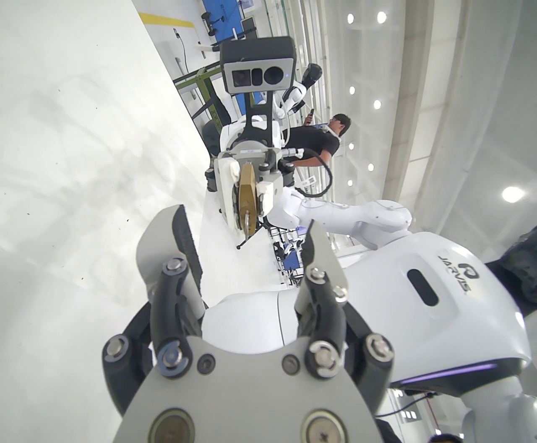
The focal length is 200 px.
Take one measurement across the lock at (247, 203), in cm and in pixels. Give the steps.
True span ≈ 5.4 cm
Edges: (246, 163), (248, 235)
Apparent span = √((248 − 246)² + (235 − 163)²) = 72 px
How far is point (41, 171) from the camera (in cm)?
17.2
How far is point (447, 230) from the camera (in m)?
3.582
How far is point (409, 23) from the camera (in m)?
2.878
